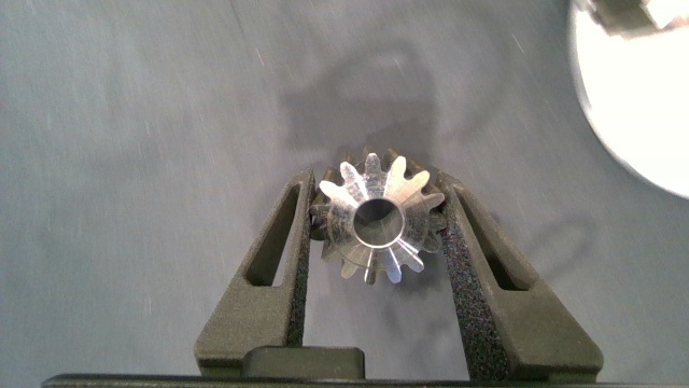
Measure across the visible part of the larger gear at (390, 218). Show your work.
True span ≈ 3.2 cm
Opposite edges: (325, 218), (431, 218)
Span in the image = 431 - 325 = 106 px
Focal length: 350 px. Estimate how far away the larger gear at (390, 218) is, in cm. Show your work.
Distance = focal length * true span / span in the image = 350 * 3.2 / 106 = 10.6 cm
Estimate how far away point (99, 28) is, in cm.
13.7
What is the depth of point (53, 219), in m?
0.16
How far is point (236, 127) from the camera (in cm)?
14.5
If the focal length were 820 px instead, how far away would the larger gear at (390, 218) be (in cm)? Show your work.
Distance = focal length * true span / span in the image = 820 * 3.2 / 106 = 24.8 cm
